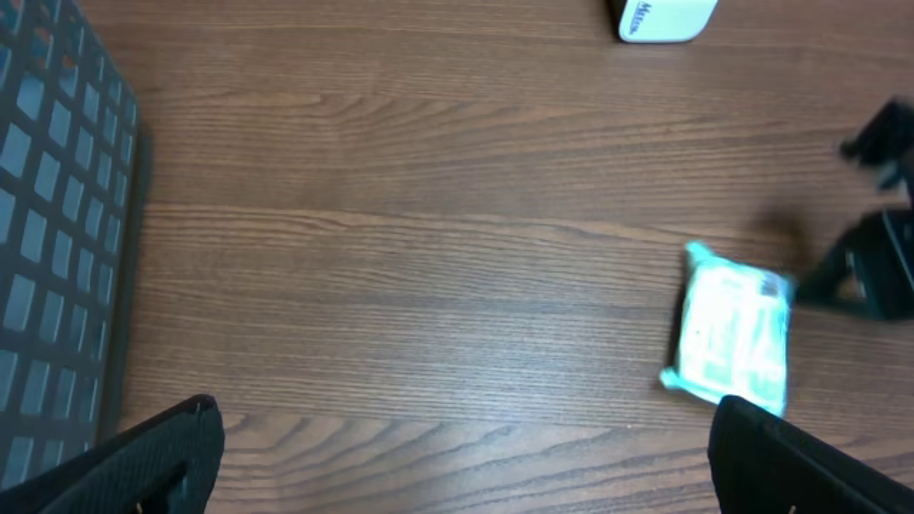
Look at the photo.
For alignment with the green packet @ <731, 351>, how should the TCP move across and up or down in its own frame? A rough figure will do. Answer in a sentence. To line the gripper up with the green packet @ <731, 351> in its own frame, it should move 19 centimetres to the right and 12 centimetres down.
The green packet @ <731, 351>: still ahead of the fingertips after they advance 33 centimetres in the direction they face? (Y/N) N
